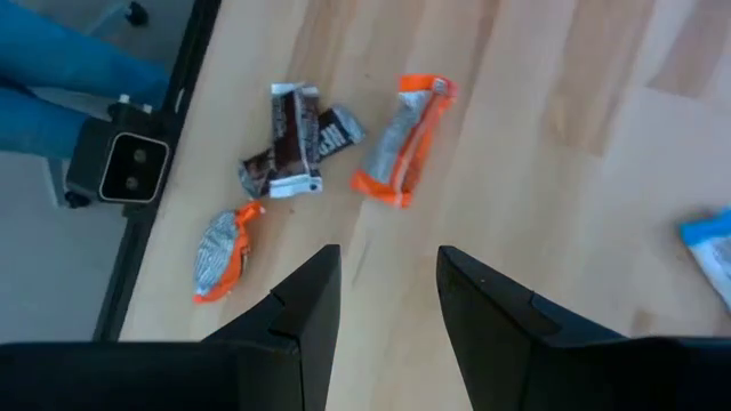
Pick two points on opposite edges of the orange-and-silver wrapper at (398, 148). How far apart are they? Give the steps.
Real size ≈ 8.1 cm
Endpoints: (378, 198), (430, 74)
Size in the image = sqrt((430 - 378)^2 + (198 - 74)^2) = 134 px
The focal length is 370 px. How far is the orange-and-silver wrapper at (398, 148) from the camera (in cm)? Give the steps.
Distance from the camera = focal length * real size / size in the image = 370 * 8.1 / 134 = 22.4 cm
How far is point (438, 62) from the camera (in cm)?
24.0
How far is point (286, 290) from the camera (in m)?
0.08
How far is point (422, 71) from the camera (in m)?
0.24
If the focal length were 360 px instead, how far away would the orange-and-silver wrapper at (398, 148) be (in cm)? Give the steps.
Distance from the camera = focal length * real size / size in the image = 360 * 8.1 / 134 = 21.8 cm
